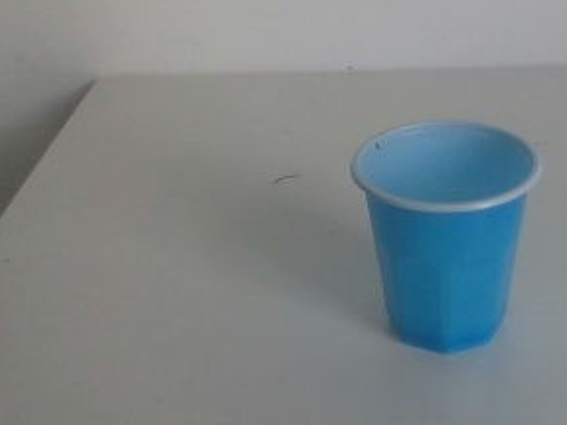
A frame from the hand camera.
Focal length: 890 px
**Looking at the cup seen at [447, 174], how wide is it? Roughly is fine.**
6 cm

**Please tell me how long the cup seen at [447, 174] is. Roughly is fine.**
10 cm

